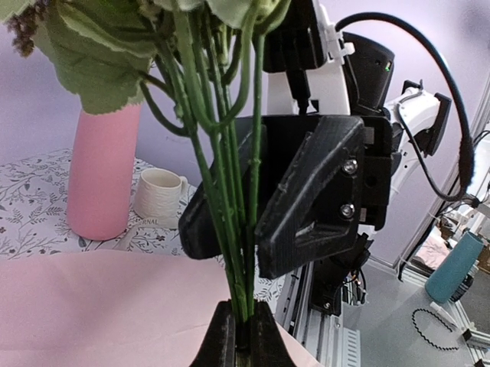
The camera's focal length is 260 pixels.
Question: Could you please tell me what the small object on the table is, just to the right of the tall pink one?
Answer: A cream mug

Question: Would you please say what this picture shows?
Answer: A black robotic gripper is around a bunch of green stems above a table, with another robot arm in the background.

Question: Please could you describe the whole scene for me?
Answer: Green stems with leaves at the top run down through the middle of the view, with black gripper jaws around them. Behind them is a table with a patterned covering and a pale pink surface, holding a tall pink vessel and a cream mug. On the right are a grey floor, black cables, a teal cylindrical object and parts of another robot arm.

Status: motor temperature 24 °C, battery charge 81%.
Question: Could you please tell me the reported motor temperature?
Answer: 24 °C

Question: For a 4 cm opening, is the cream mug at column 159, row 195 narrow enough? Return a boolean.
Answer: false

